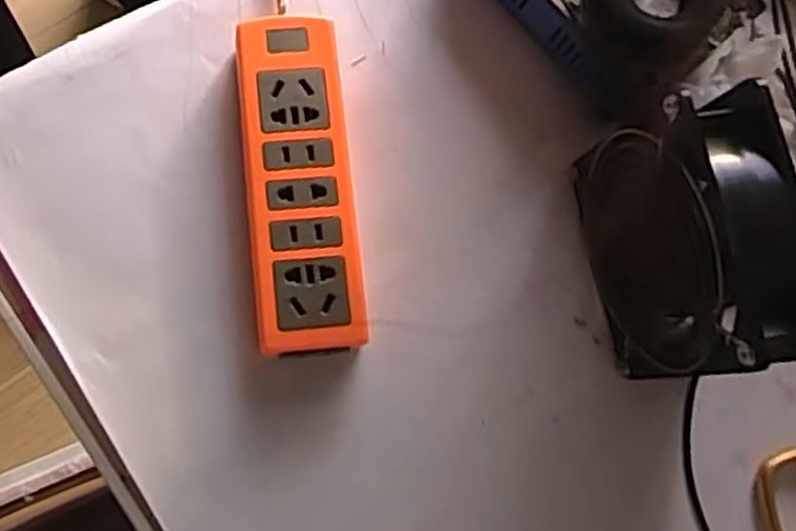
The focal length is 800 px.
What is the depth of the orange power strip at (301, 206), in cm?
42.4
